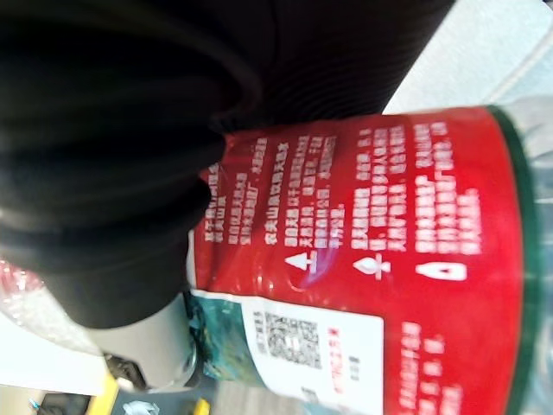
Prompt: If the camera pans steadily, which direction, right or left, makes the red label near (383, 216) drop out of view soonest?
Response: Left

Prompt: Which way, right or left in the image, would the QR code near (292, 339) be shoved if the red label near (383, 216) were pushed straight into it?
Response: Left

Prompt: Suppose the image is a map with north at the bottom. Is the red label near (383, 216) north of the QR code near (292, 339)?
Response: No

